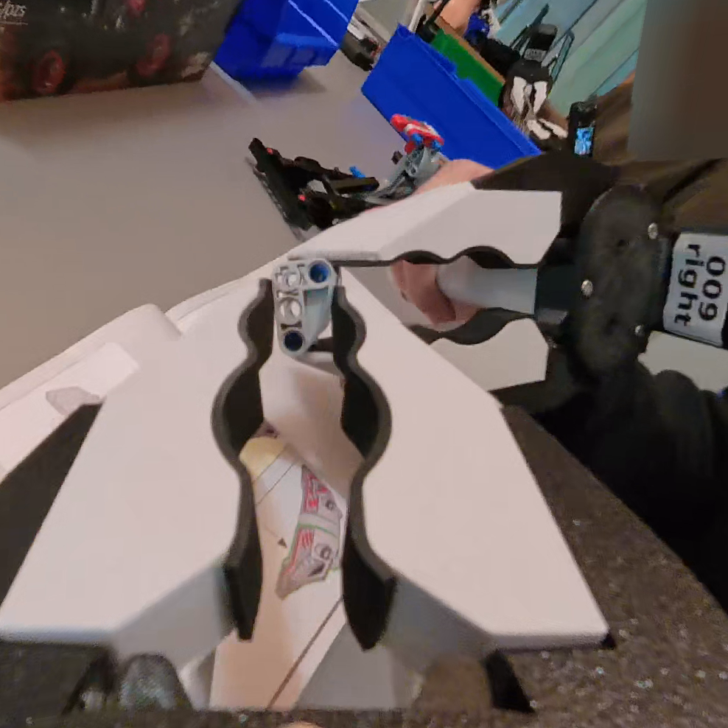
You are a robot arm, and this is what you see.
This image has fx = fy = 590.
Question: Is it pixel (178, 658) or pixel (1, 86) that's farther from the camera?
Answer: Pixel (1, 86).

Question: distance from camera to pixel (531, 617)? No need to be exact. Say it as you would aloud.
Answer: Three inches.

Question: Can you see whether pixel (174, 274) or pixel (136, 40) is farther from the camera?
Answer: Pixel (136, 40).

Question: In three-dimensional space, how far apart are pixel (109, 564) and pixel (174, 274)? No need to be exact. Say it as you would aloud.
Answer: Nine inches.

Question: I'm wondering how far pixel (1, 86) is from pixel (178, 658). No need to be exact. Say it as you would aloud.
Answer: Twelve inches.

